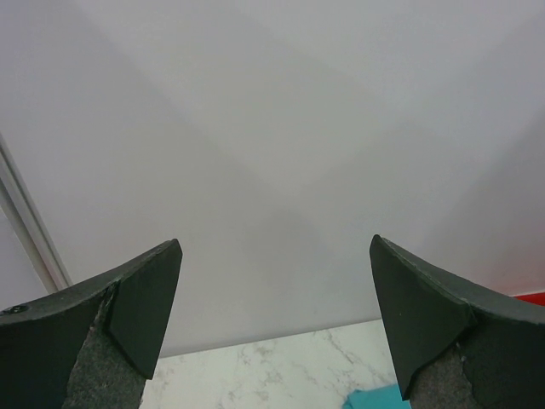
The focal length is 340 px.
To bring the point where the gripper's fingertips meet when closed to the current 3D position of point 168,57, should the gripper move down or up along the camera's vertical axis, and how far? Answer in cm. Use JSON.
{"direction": "up", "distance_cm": 23.0}

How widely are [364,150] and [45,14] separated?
507 millimetres

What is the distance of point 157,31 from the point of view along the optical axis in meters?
0.46

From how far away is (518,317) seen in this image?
6.4cm

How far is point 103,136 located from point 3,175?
157 millimetres

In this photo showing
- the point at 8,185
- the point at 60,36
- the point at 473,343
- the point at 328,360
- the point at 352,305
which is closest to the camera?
the point at 473,343

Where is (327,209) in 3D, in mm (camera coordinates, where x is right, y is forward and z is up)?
(96, 644, -7)

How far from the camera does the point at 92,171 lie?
53.4cm

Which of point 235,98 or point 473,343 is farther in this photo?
point 235,98

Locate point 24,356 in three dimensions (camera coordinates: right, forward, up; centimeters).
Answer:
(-4.5, 5.8, -2.7)

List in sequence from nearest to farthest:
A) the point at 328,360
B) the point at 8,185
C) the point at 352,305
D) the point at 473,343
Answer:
the point at 473,343 → the point at 8,185 → the point at 328,360 → the point at 352,305

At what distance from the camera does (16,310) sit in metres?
0.07

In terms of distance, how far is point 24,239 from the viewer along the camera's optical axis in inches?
21.25

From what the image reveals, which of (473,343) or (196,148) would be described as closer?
(473,343)

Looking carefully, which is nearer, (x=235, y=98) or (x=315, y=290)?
(x=235, y=98)

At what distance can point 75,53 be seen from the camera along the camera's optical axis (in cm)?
45.1

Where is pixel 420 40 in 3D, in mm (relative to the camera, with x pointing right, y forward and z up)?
(225, 522, 261)

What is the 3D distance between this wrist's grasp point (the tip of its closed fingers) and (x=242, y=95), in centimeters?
41.7

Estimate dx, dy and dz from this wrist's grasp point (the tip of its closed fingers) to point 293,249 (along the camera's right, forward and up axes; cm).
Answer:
(3.4, 52.9, -7.0)

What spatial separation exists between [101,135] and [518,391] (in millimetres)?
565

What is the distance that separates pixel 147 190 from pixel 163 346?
39.5 cm

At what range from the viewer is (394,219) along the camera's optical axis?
684mm

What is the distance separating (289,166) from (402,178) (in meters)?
0.22

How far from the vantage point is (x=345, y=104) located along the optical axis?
21.67 inches

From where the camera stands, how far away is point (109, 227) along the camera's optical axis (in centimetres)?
58.7

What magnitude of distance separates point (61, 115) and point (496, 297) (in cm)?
57.1

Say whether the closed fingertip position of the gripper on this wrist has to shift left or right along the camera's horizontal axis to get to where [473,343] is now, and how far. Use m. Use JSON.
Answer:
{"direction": "right", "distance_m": 0.044}
